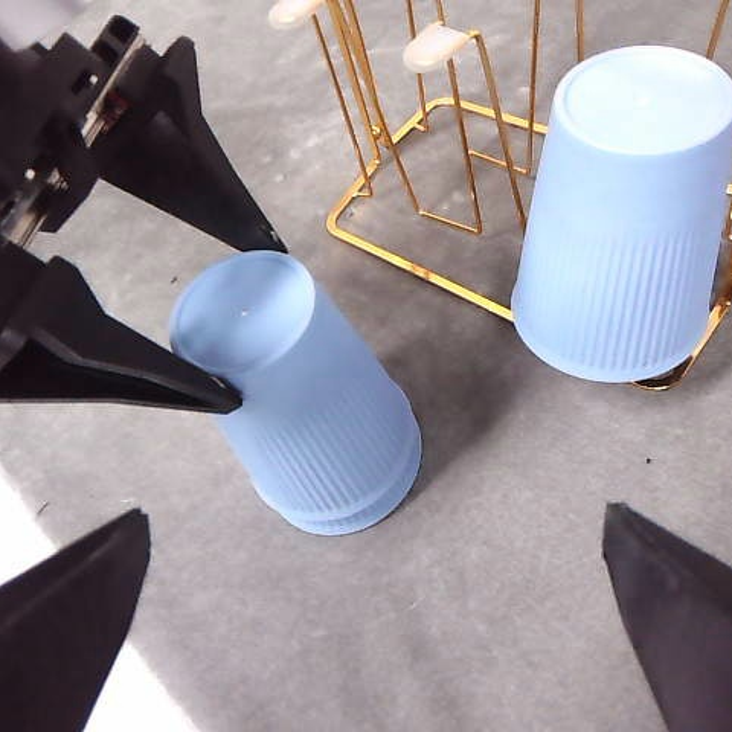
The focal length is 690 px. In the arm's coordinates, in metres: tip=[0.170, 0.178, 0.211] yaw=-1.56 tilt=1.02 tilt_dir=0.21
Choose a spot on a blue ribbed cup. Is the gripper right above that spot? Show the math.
Blue ribbed cup: pixel (322, 433)
Spot straight below the gripper: (518, 710)
Error right in the picture ~ -0.053 m
Error up in the picture ~ 0.083 m
Picture right, in the arm's axes = (cos(yaw), sin(yaw)) = (cos(-1.56), sin(-1.56)) = (0.011, -1.000)
Picture up, in the arm's axes = (-sin(yaw), cos(yaw)) = (1.000, 0.011)
Move = error right * picture right + error up * picture up = -0.053 * (0.011, -1.000) + 0.083 * (1.000, 0.011) = (0.082, 0.054) m
New position = tip + move = (0.170, 0.178) + (0.082, 0.054) = (0.252, 0.232) m
Length of the move = sqrt(0.082**2 + 0.054**2) = 0.098 m
Lined up (within 0.02 m)? 0.098 >= 0.02, so no
